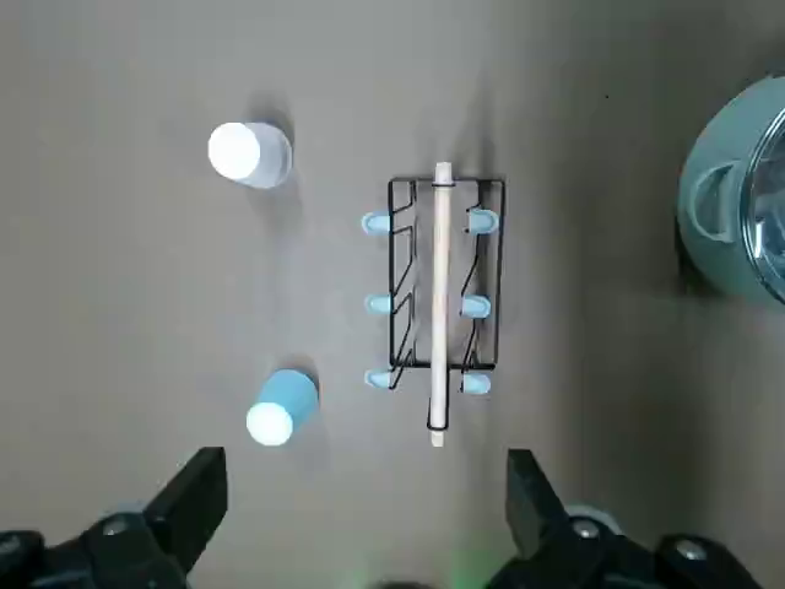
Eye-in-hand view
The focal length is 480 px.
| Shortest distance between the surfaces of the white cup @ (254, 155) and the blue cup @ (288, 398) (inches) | 8.9 inches |
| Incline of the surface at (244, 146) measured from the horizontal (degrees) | 4° |
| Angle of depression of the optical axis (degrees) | 77° |
